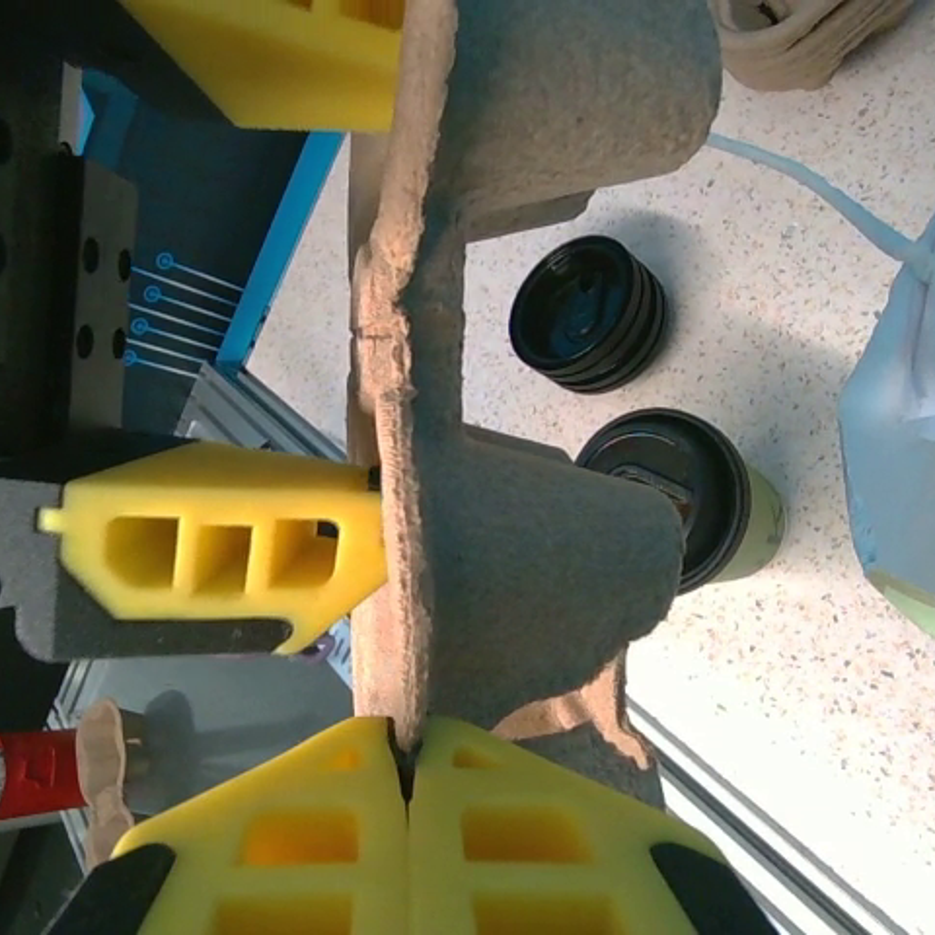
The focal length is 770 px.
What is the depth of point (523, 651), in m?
0.101
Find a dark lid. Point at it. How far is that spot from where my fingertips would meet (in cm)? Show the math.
Where the fingertips would meet: at (409, 758), depth: about 9.3 cm
Dark lid: at (665, 448), depth: about 34.3 cm
Forward = object depth - fingertip depth = 34.3 - 9.3 = 25.0 cm
Right of the fingertips: about 11.9 cm
Down from the fingertips: about -4.6 cm
Straight-line distance = sqrt(forward^2 + right^2 + down^2) = sqrt(25.0^2 + 11.9^2 + (-4.6)^2) = 28.1 cm
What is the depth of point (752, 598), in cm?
42.3
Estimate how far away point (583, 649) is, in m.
0.107
